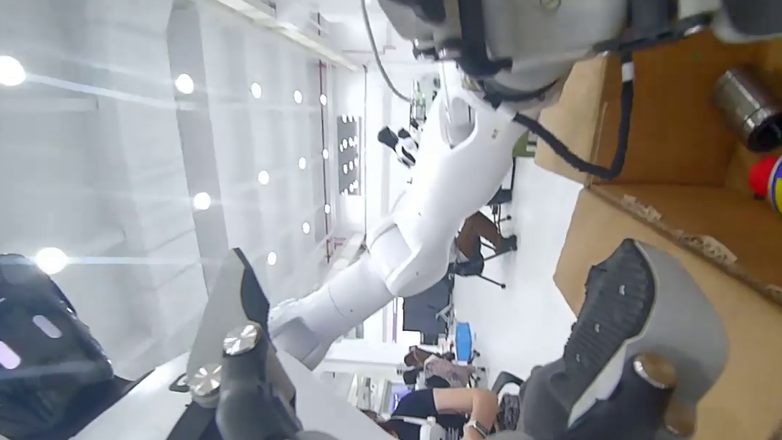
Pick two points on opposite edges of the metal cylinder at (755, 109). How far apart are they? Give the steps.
Actual size ≈ 4.5 cm
Edge pixels: (737, 135), (769, 92)
Apparent size = √((769 - 737)² + (135 - 92)²) = 54 px
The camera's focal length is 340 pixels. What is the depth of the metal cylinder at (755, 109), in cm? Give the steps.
Distance = focal length · actual size / apparent size = 340 · 4.5 / 54 = 28.3 cm
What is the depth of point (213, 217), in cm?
487.0
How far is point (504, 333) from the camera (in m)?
3.37
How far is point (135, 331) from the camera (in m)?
4.03
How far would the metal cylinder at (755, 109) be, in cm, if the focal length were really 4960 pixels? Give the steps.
Distance = focal length · actual size / apparent size = 4960 · 4.5 / 54 = 413.3 cm
